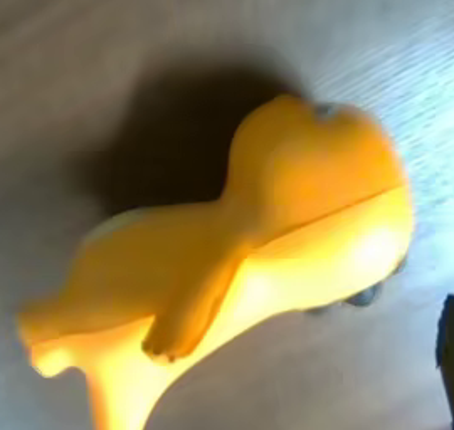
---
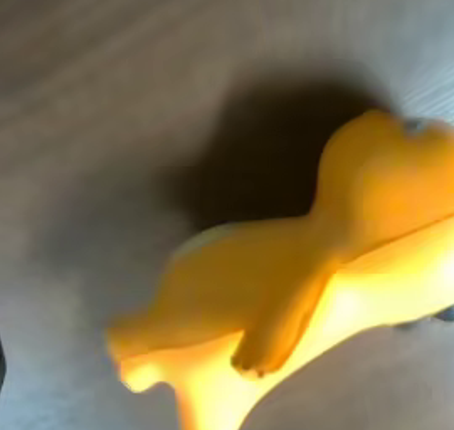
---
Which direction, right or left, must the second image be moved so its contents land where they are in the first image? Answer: Left
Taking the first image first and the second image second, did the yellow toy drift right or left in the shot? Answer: Right
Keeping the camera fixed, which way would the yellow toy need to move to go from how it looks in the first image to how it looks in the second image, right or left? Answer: Right
